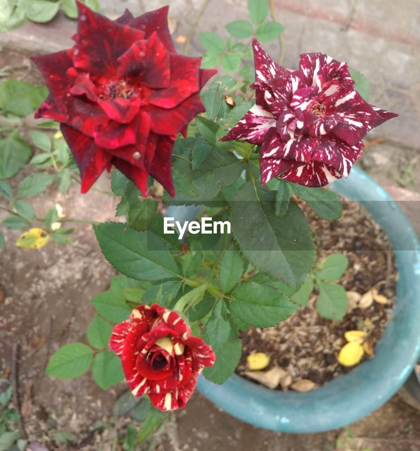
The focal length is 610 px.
Compare the depth of the wood stick on ground and the rose petal at (x=86, y=156). Which is farther? Use a full sentence. Comparing the wood stick on ground with the rose petal at (x=86, y=156), the object at greater depth is the wood stick on ground.
Please report the distance between the lens and the rose center at (x=120, y=89). Roughly is fine. Use a full sentence. The distance from the camera to the rose center at (x=120, y=89) is 311 millimetres.
How far away does point (x=181, y=156) sit from the point where this was shot? Roughly is fine. Use a full sentence. Point (x=181, y=156) sits 376 millimetres from the camera.
Depth check: which is nearer the camera, point (x=186, y=76) or the green leaf at (x=272, y=236)? Use a full sentence. Looking at point (x=186, y=76) and the green leaf at (x=272, y=236), the camera sits closer to point (x=186, y=76).
How much farther off is point (x=287, y=358) than point (x=123, y=345)? Roughly is fine. Use a full sentence. Subtracting the depth of point (x=123, y=345) from that of point (x=287, y=358) gives 290 millimetres.
Quick check: how far is the rose petal at (x=86, y=156) from the wood stick on ground at (x=15, y=389)? Roughly is fine. Use a full sentence. Measured in 3D, the distance from the rose petal at (x=86, y=156) to the wood stick on ground at (x=15, y=389) is 451 millimetres.
How far off is the green leaf at (x=272, y=236) from the rose center at (x=120, y=89)? Roughly is fine. Use a full sentence. The 3D distance between the rose center at (x=120, y=89) and the green leaf at (x=272, y=236) comes to 133 millimetres.
